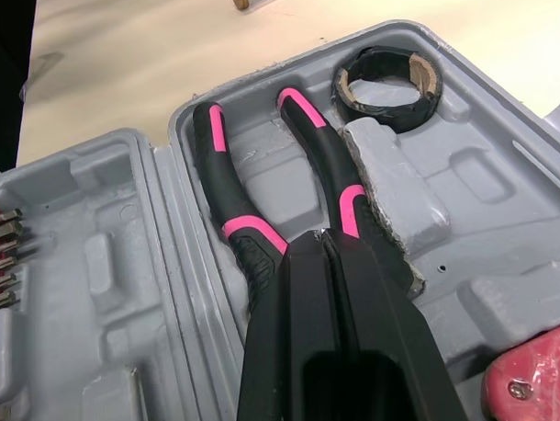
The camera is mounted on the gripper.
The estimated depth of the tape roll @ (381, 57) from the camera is 155 millimeters.
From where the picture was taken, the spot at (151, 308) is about 116 millimeters away.
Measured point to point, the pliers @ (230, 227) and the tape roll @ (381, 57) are 101 millimeters apart.
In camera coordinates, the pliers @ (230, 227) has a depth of 117 millimeters.
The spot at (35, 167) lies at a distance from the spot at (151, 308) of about 82 millimeters.
